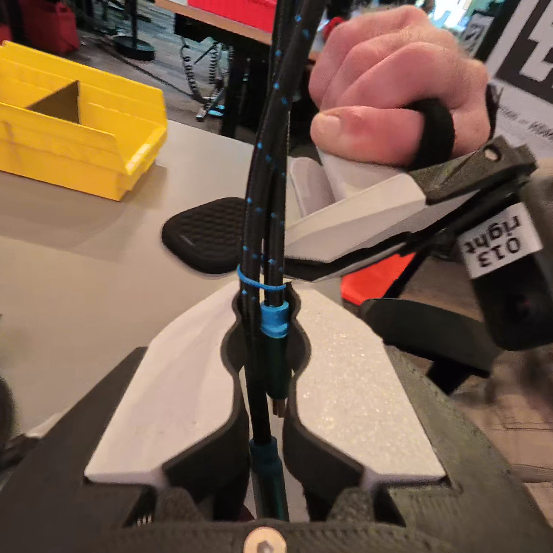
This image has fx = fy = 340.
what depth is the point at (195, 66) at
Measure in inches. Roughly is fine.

150 inches

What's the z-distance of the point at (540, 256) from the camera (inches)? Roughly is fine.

7 inches

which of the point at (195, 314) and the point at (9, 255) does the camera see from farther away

the point at (9, 255)

